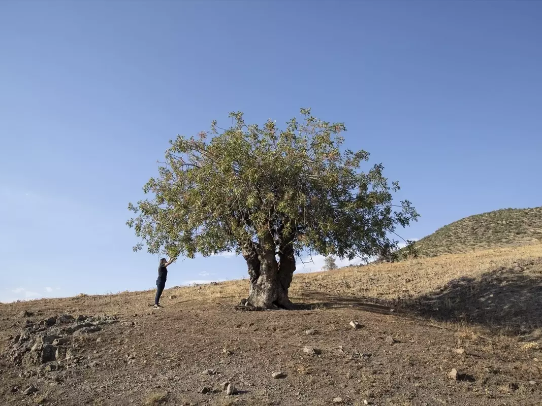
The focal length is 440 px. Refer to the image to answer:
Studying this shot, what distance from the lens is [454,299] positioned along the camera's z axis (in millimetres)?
17990

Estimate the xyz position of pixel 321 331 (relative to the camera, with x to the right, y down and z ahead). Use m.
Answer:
(1.31, 3.34, 11.38)

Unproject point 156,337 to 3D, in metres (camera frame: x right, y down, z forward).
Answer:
(-2.94, 3.45, 11.31)

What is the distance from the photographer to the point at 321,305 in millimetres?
15631

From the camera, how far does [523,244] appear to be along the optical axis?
1625 inches

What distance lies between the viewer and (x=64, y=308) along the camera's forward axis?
17892 mm

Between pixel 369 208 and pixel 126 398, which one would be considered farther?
pixel 369 208

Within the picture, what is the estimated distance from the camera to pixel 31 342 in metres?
11.1

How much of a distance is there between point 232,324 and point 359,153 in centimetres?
707

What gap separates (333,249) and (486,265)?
13.1 meters

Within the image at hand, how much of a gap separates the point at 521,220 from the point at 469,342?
1952 inches

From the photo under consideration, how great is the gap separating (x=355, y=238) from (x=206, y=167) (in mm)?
5246

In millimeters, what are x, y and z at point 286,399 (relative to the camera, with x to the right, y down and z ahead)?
(275, 3431, 7656)

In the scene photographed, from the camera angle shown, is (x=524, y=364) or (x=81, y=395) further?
(x=524, y=364)

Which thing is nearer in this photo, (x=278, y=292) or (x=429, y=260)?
(x=278, y=292)

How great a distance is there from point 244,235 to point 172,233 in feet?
7.87

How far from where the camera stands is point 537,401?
26.1 feet

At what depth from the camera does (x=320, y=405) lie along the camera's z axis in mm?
7379

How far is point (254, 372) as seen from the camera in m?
8.91

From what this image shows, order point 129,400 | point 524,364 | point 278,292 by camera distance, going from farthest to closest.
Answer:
1. point 278,292
2. point 524,364
3. point 129,400

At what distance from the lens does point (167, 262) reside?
624 inches

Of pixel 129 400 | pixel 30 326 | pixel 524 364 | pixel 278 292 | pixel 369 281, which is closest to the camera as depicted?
pixel 129 400

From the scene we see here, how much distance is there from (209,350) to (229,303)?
5709mm
